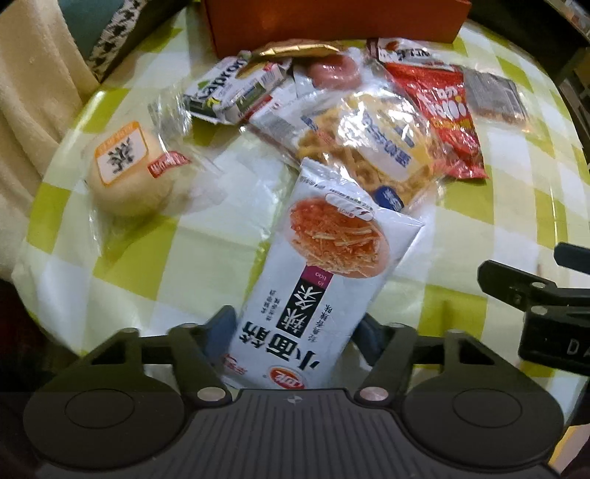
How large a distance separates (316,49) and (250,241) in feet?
0.51

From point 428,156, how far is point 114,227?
21.2 cm

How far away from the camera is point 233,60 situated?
181 mm

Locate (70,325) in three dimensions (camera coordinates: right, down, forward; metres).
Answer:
(-0.162, 0.056, 0.145)

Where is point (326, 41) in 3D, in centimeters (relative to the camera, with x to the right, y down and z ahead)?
(3.1, -19.8, 20.7)

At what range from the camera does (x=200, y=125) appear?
17.9cm

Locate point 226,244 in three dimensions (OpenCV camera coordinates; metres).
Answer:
(-0.041, -0.002, 0.165)

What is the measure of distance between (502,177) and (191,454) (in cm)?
25.1

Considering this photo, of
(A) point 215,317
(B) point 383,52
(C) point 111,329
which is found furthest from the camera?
(B) point 383,52

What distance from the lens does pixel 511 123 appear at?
0.18 m

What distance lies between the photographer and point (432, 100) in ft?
0.58

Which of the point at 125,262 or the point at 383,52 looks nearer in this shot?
the point at 125,262

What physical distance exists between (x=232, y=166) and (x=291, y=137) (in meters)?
0.04

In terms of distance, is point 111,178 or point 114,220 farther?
point 114,220

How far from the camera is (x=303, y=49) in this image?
6.78 inches

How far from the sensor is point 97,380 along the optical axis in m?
0.05

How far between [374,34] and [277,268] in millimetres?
252

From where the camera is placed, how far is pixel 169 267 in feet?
0.52

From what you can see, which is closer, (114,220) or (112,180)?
(112,180)

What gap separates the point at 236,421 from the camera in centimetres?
5.1

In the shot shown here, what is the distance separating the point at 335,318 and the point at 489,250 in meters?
0.13

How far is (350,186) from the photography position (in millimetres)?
135

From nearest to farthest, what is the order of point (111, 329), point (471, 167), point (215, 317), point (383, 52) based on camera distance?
point (215, 317) → point (111, 329) → point (471, 167) → point (383, 52)
